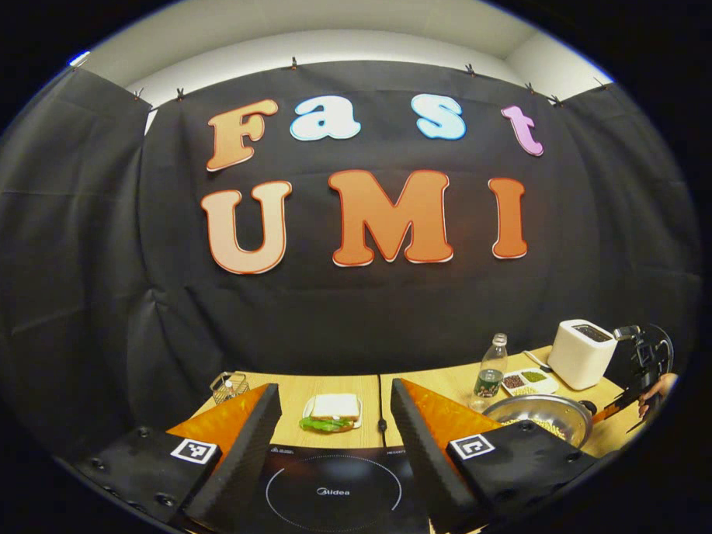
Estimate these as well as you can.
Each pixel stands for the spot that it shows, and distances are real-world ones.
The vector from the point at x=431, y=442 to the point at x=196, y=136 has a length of 0.958 metres.
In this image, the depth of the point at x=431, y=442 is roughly 0.071 metres.
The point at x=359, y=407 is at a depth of 0.492 metres.
